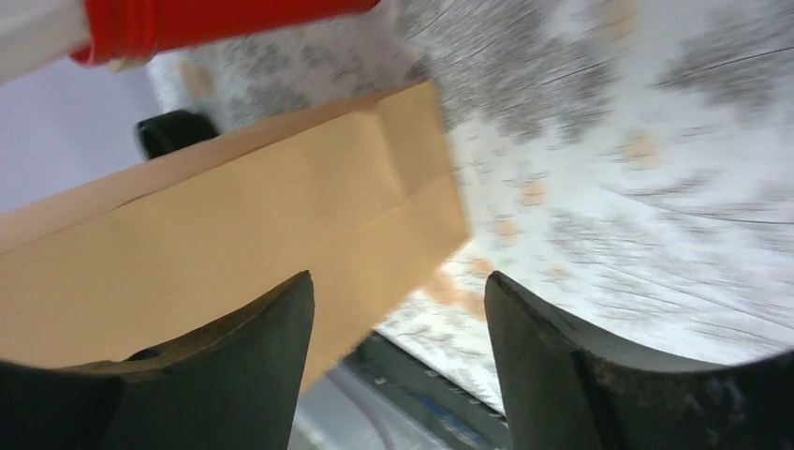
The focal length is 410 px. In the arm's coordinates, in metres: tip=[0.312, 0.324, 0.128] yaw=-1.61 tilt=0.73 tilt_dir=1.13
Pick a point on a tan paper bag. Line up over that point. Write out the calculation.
Tan paper bag: at (318, 191)
Where the gripper would land: (539, 164)
Gap right in the picture ≈ -0.070 m
Gap up in the picture ≈ 0.001 m
Picture right, in the arm's axes = (cos(yaw), sin(yaw)) = (cos(-1.61), sin(-1.61)) = (-0.039, -0.999)
Picture up, in the arm's axes = (-sin(yaw), cos(yaw)) = (0.999, -0.039)
Move = gap right × picture right + gap up × picture up = -0.070 × (-0.039, -0.999) + 0.001 × (0.999, -0.039) = (0.004, 0.070) m
Goal = tip + move = (0.312, 0.324) + (0.004, 0.070) = (0.316, 0.394) m
Length of the move = √(0.004² + 0.070²) = 0.070 m
Already lined up (within 0.02 m)? 0.070 ≥ 0.02, so no
